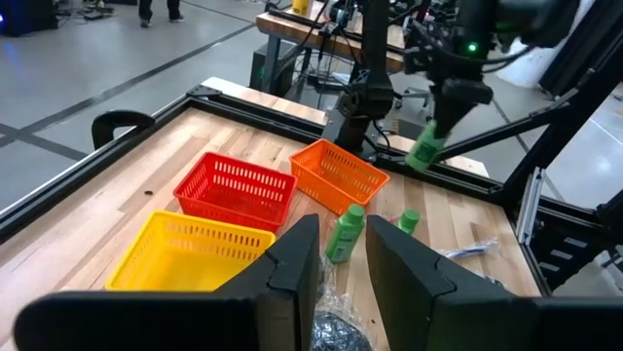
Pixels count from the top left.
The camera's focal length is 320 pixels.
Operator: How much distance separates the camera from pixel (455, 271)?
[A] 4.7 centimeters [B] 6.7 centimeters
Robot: B
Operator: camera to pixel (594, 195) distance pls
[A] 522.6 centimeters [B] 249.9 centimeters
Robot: B
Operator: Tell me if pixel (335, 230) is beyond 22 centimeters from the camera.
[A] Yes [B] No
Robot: A
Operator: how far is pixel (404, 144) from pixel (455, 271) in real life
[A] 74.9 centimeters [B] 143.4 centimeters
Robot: A
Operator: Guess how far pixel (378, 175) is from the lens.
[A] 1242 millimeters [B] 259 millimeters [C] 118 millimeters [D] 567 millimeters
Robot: D
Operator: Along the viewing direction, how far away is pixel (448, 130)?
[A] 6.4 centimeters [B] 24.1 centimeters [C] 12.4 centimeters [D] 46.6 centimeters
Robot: D
